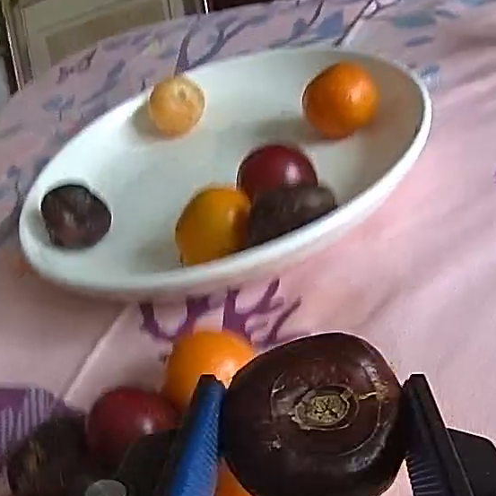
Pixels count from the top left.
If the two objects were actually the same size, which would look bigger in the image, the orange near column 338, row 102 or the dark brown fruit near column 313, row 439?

the dark brown fruit

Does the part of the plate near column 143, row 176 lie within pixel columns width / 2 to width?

no

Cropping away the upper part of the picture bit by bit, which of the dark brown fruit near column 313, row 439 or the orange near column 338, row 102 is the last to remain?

the dark brown fruit

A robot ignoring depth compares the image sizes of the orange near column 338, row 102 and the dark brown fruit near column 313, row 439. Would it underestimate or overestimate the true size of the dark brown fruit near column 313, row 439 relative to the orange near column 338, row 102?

overestimate

